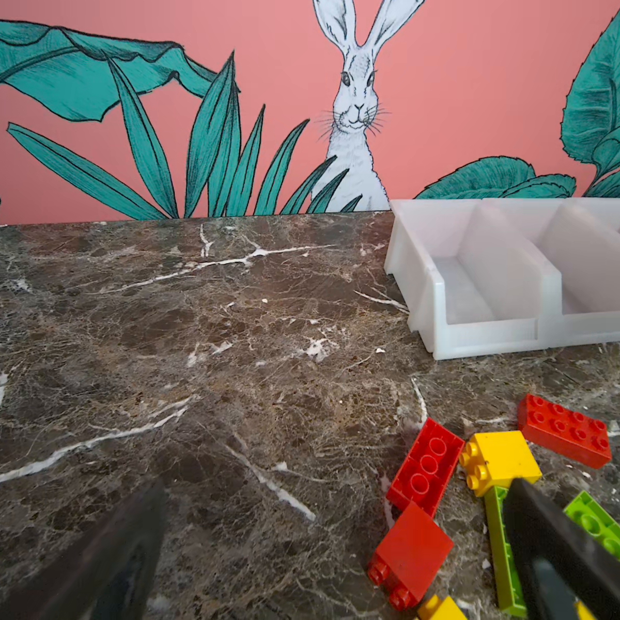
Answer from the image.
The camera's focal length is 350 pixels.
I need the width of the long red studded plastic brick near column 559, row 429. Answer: 37 mm
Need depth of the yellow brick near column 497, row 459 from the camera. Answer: 251 mm
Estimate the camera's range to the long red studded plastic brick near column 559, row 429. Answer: 286 mm
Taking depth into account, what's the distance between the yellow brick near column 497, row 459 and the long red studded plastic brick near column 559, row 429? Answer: 77 mm
